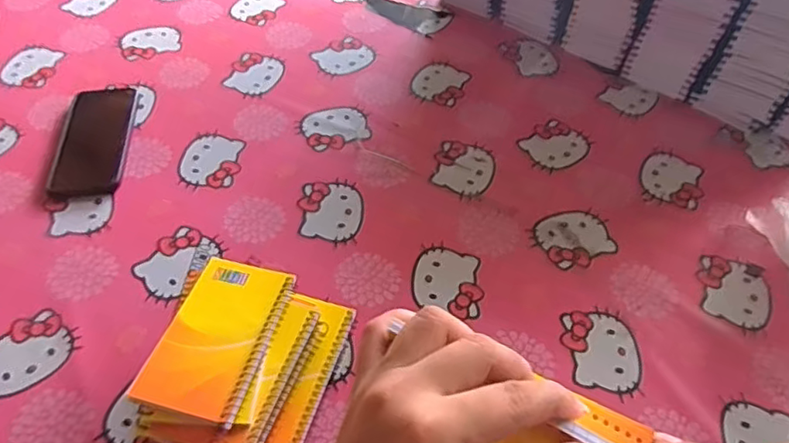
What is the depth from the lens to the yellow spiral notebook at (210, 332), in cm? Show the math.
Edge pixels: (234, 261), (184, 424)
True span across the view: about 13.8 cm
Apparent span = sqrt((234 - 184)^2 + (424 - 261)^2) = 170 px
Focal length: about 580 px
Distance from the camera = focal length * true span / apparent span = 580 * 13.8 / 170 = 47.1 cm
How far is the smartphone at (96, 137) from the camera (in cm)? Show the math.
Edge pixels: (104, 88), (81, 197)
True span across the view: about 13.3 cm
Apparent span = sqrt((104 - 81)^2 + (197 - 88)^2) = 111 px
Distance from the camera = focal length * true span / apparent span = 580 * 13.3 / 111 = 69.5 cm
